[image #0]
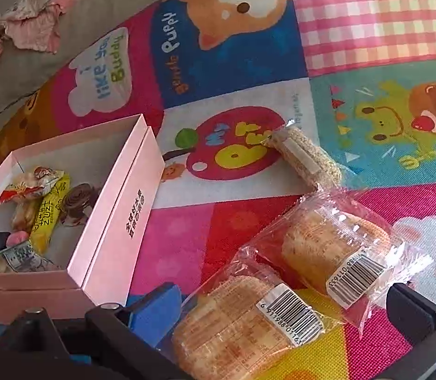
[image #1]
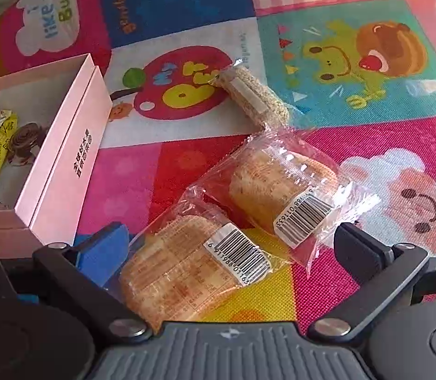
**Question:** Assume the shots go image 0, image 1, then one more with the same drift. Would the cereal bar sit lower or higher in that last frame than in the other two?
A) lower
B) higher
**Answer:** B)

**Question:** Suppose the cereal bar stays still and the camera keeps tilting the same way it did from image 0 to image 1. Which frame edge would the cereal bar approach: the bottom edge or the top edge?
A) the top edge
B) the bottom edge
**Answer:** A)

